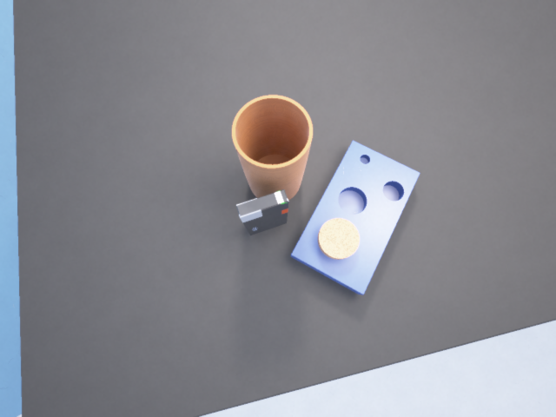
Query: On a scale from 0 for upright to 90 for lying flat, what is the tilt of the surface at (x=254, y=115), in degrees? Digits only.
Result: 0
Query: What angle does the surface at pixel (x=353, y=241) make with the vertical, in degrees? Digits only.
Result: 90
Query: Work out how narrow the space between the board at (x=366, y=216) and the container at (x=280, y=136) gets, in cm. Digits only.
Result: 3
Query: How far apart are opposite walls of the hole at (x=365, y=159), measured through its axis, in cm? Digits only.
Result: 1
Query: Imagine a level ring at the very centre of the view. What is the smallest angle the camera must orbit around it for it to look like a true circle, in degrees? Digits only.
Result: 15
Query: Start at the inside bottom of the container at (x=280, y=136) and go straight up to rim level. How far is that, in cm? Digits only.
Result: 10
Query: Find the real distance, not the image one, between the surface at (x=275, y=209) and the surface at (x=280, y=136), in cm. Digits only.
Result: 9
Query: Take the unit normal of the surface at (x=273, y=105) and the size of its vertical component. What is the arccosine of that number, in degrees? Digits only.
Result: 90
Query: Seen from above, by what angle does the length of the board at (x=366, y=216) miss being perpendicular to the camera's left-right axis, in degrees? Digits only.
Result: 31
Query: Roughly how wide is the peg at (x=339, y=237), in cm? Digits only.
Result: 4
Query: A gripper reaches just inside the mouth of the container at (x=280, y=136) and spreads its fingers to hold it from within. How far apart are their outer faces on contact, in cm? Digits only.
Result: 6
